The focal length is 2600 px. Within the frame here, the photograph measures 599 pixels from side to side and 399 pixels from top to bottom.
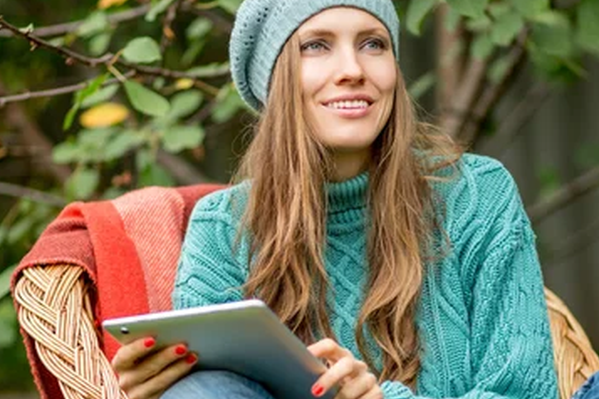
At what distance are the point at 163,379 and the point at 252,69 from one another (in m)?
1.12

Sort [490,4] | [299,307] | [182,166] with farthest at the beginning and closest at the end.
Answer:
[182,166] → [490,4] → [299,307]

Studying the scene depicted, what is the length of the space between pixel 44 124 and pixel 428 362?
4.31 m

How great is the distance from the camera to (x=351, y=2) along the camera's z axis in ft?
15.1

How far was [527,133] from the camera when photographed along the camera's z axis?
8.68 meters

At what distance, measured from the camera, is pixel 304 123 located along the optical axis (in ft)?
15.3

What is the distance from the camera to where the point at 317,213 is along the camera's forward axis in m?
4.68

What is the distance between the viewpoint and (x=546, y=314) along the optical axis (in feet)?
14.8

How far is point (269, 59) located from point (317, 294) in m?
0.44

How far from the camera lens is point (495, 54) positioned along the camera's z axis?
7.49 meters

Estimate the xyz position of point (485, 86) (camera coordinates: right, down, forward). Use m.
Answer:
(0.49, -0.30, 6.88)

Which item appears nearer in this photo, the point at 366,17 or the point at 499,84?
the point at 366,17

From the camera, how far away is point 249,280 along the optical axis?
4.58m

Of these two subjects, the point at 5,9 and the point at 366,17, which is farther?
the point at 5,9

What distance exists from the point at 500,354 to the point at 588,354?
57 centimetres

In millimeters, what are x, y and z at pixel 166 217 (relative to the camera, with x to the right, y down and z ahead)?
(-253, 34, 4964)

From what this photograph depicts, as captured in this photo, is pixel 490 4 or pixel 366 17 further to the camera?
pixel 490 4

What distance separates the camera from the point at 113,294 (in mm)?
4617

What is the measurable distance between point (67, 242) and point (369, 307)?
58cm

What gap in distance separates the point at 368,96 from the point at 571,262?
4.03 metres

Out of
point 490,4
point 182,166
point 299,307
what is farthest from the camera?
point 182,166

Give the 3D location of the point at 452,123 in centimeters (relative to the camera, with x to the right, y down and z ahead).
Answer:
(40, -20, 676)

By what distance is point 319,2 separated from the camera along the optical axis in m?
4.58
